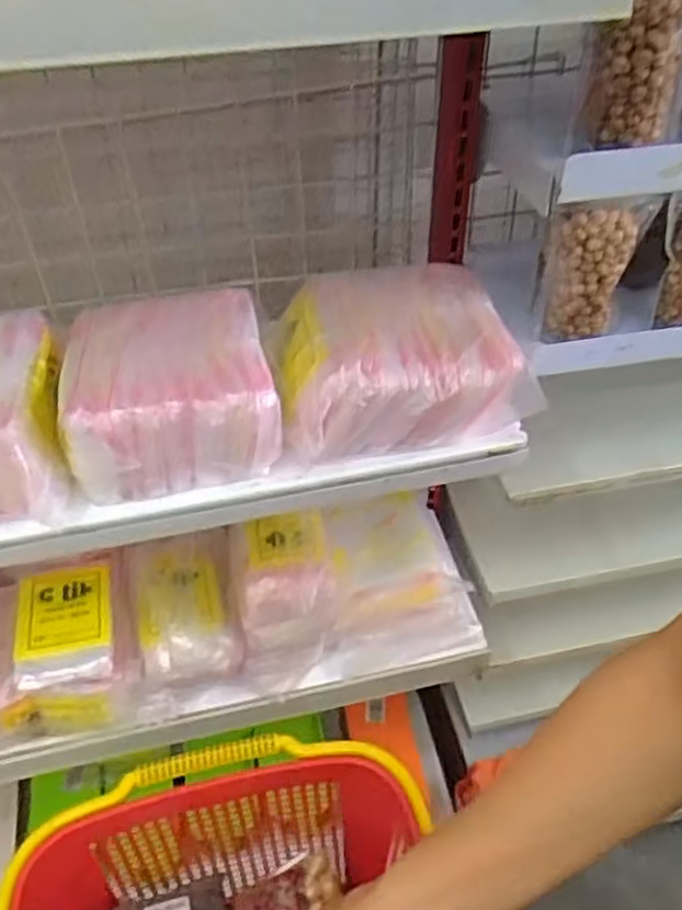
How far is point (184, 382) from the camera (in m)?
0.612
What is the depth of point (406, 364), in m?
0.634
